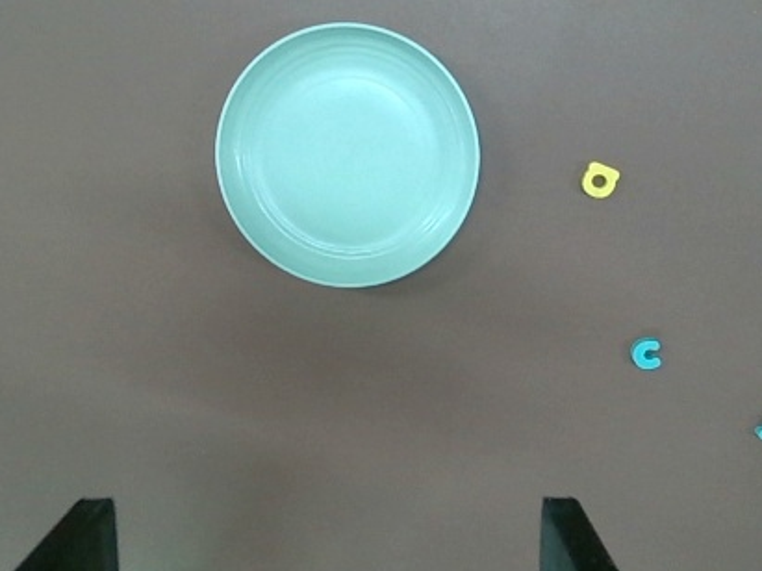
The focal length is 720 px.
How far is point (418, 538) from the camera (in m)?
0.632
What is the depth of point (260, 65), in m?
0.527
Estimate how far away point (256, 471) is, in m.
0.626
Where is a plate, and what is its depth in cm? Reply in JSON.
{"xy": [347, 132], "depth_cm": 55.0}
